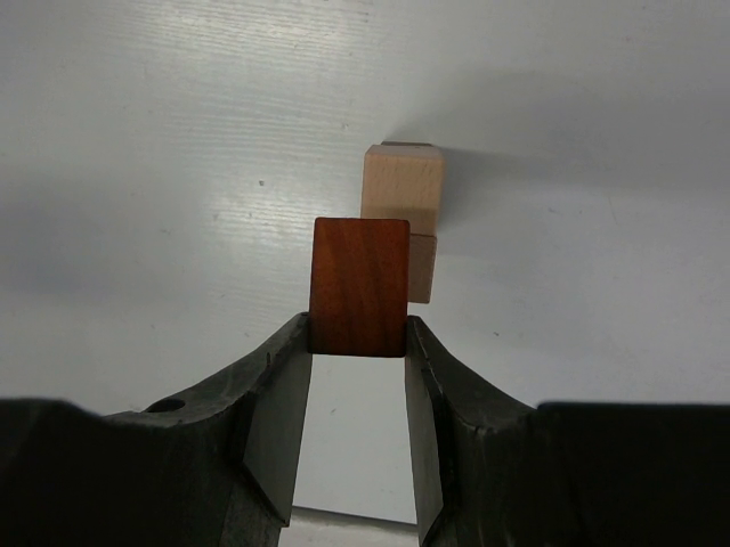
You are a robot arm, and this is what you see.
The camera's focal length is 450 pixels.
the reddish-brown block at (359, 287) z-depth - 0.14 meters.
the spot at pixel (337, 310) camera depth - 0.14 meters.
greater camera distance (the spot at pixel (361, 409), the spot at pixel (658, 294)) - The spot at pixel (361, 409).
distance camera to the spot at pixel (156, 234) - 0.30 meters.
